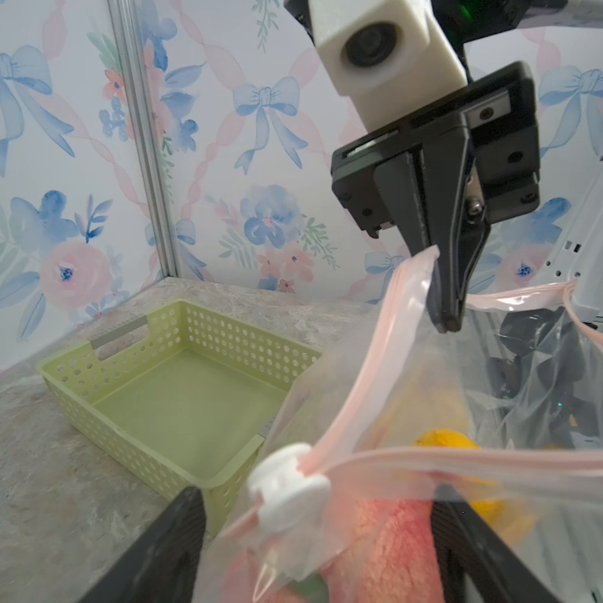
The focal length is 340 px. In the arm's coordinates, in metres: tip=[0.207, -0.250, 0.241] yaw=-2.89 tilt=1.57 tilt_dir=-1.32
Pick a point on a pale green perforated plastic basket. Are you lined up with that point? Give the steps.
Pale green perforated plastic basket: pixel (178, 403)
Where the gripper would land, going straight down: below the image
Offset right in the image ~ -0.198 m
Offset up in the image ~ 0.294 m
Image right, in the arm's axes = (cos(yaw), sin(yaw)) = (cos(-2.89), sin(-2.89)) = (-0.969, -0.249)
Image up, in the arm's axes = (-sin(yaw), cos(yaw)) = (0.249, -0.969)
Move = offset right * image right + offset up * image up = -0.198 * (-0.969, -0.249) + 0.294 * (0.249, -0.969) = (0.265, -0.236) m
New position = tip + move = (0.207, -0.250) + (0.265, -0.236) = (0.472, -0.486) m
Length of the move = sqrt(0.265**2 + (-0.236)**2) = 0.355 m
Lined up (within 0.02 m)? 0.355 >= 0.02, so no
